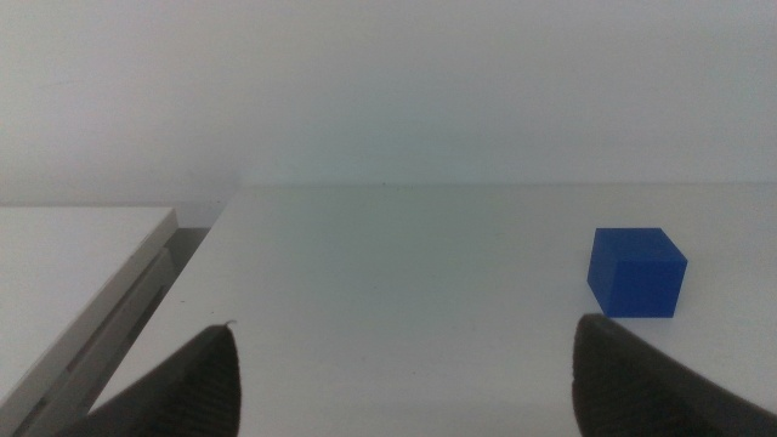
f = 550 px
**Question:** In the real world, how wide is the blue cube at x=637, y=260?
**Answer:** 6.8 cm

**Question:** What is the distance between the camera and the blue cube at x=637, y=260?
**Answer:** 39.1 cm

